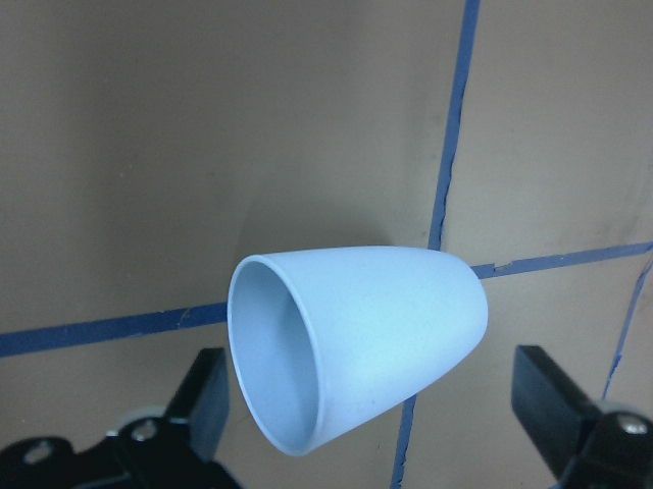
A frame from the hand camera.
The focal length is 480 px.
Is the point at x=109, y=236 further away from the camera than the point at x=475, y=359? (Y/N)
N

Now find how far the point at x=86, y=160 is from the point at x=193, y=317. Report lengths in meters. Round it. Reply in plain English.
Straight line: 0.08m.

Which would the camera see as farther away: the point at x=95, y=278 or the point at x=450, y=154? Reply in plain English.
The point at x=450, y=154 is more distant.

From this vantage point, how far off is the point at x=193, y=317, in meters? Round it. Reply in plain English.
Roughly 0.22m from the viewpoint.

